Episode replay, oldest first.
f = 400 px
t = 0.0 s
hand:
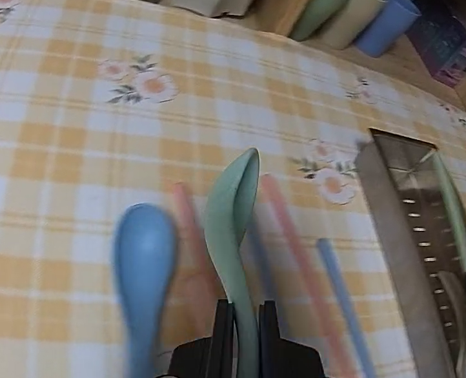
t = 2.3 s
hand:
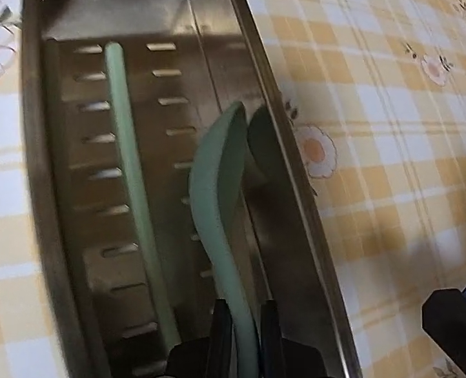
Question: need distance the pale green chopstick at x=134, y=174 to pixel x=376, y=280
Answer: roughly 13.5 cm

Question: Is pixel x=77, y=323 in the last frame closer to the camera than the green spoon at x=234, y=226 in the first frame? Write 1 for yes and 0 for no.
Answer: 1

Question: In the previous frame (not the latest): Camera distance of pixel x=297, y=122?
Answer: roughly 36.9 cm

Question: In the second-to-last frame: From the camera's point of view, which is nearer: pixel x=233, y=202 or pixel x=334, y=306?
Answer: pixel x=233, y=202

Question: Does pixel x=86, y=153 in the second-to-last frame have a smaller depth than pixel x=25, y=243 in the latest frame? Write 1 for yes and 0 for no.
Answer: 0

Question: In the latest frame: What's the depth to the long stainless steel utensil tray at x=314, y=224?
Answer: roughly 14.1 cm

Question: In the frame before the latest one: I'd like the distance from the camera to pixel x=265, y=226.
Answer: roughly 28.5 cm

